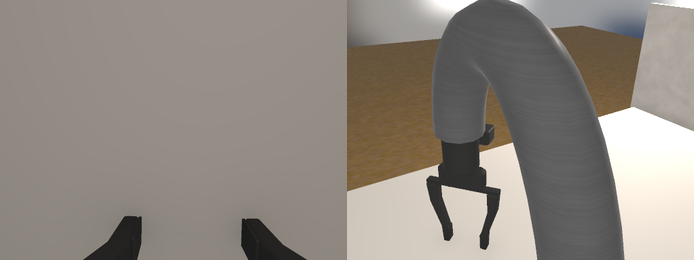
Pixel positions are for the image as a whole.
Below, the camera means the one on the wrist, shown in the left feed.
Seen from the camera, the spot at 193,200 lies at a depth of 15.7 cm.
